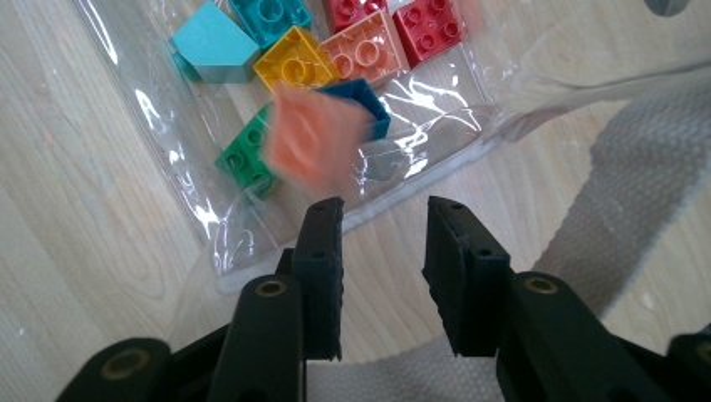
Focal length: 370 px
Turn the image upside down: which of the peach brick @ 369,52 or the green brick @ 242,158 would now appear lower? Return JSON.
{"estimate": "the peach brick"}
If you stood facing the lens, would the green brick @ 242,158 be on your right compared to the peach brick @ 369,52? Return JSON.
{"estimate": "yes"}
Which would be the incorrect pick if the instruction was 'take the one on the left in this view', the plain teal brick @ 213,46 or the red brick @ 431,29? Return JSON.
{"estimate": "the red brick"}
To widen the gap between the peach brick @ 369,52 and the plain teal brick @ 213,46 by moving only the peach brick @ 369,52, should it be shoved left or right in the image? Return JSON.
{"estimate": "right"}
If a caption for this image read 'the green brick @ 242,158 is on the right, the red brick @ 431,29 is on the left', would the caption contain an error? Return JSON.
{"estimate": "yes"}
Using screen coordinates where y increases downward, is the dy needed to move a cursor from the green brick @ 242,158 to the peach brick @ 369,52 negative or positive? Return JSON.
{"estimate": "negative"}
